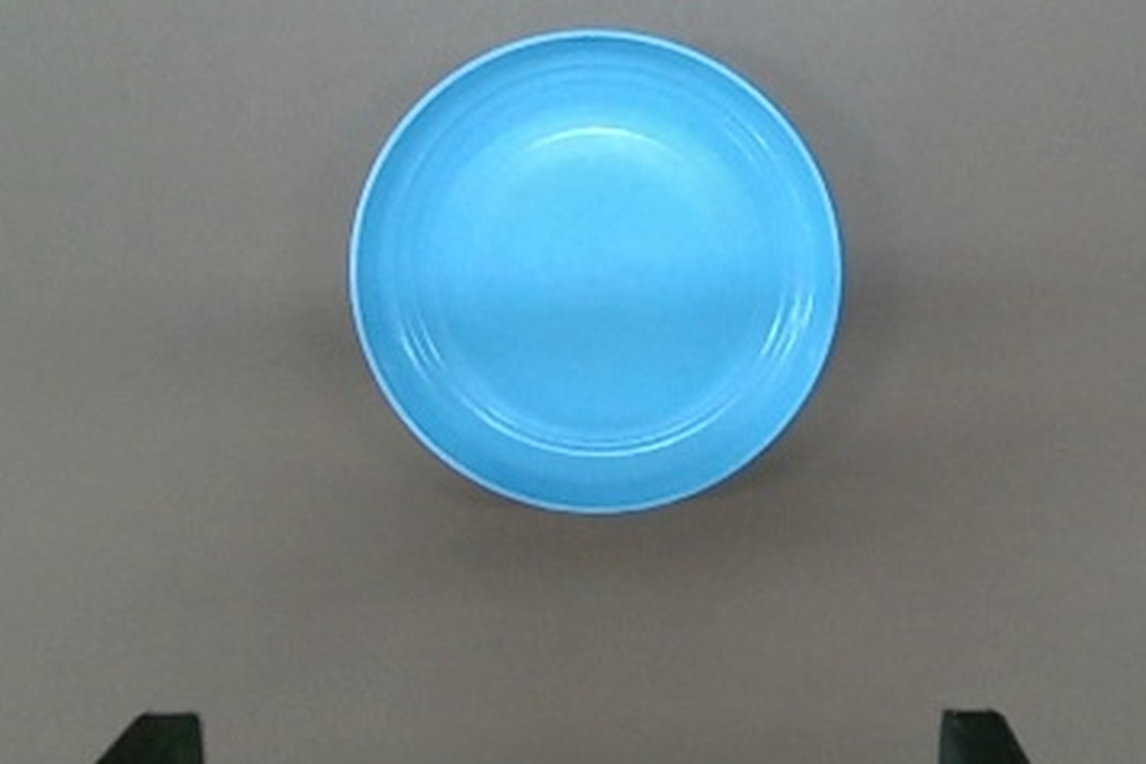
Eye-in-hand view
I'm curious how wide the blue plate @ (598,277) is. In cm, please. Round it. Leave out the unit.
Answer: 20
